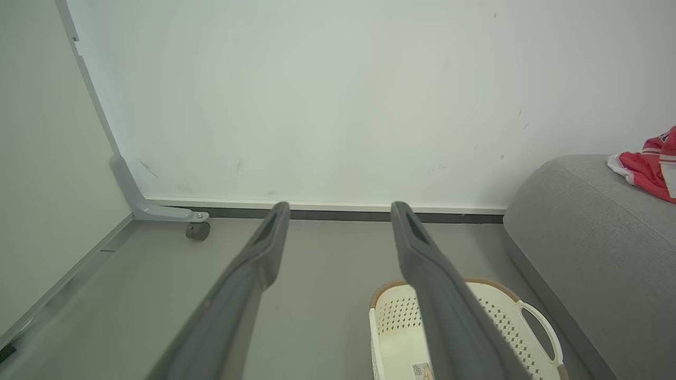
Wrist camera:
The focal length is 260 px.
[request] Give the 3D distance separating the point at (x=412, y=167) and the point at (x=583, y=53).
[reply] About 49.3 centimeters
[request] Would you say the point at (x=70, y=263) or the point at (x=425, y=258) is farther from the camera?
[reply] The point at (x=70, y=263)
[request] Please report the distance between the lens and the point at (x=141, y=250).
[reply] About 68.4 centimeters
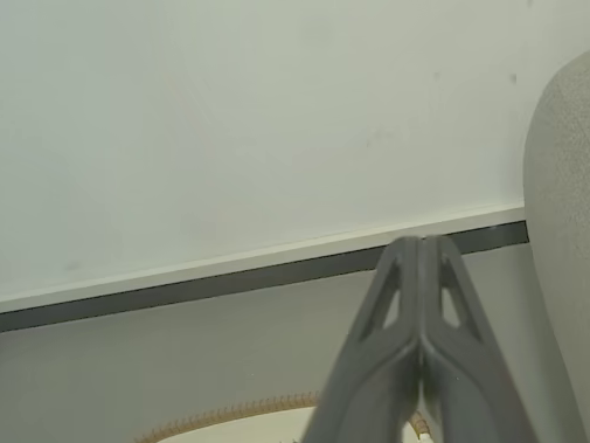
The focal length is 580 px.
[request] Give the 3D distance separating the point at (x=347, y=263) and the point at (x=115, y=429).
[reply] About 36.8 centimeters
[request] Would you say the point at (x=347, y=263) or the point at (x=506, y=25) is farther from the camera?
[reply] The point at (x=347, y=263)
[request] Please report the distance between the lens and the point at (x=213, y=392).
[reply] About 77.8 centimeters
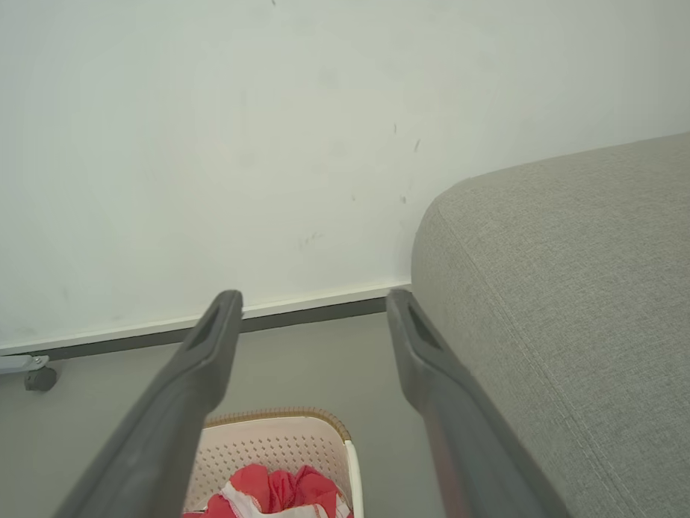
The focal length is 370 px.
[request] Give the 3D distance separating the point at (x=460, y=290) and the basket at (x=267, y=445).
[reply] About 34.8 centimeters
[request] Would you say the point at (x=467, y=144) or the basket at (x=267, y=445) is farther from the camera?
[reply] The point at (x=467, y=144)
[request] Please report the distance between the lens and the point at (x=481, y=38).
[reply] About 56.5 centimeters
